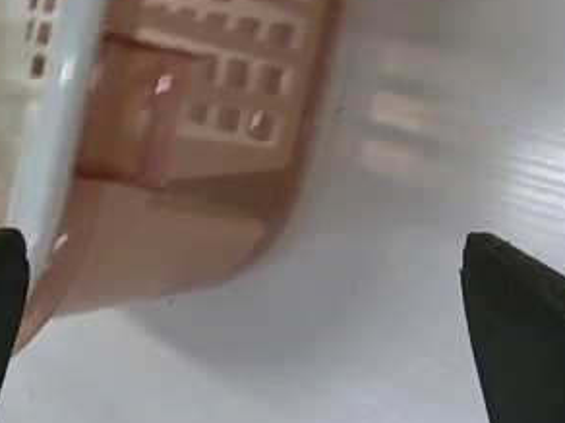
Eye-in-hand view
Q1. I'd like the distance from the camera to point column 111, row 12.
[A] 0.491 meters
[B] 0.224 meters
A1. B

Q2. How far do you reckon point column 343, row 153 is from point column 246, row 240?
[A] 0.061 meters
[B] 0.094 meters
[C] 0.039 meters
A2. A

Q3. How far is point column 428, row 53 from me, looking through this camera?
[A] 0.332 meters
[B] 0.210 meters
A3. A

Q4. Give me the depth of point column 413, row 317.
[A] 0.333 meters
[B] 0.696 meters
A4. A

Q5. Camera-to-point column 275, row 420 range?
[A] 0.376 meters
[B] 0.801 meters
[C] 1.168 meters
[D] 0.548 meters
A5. A

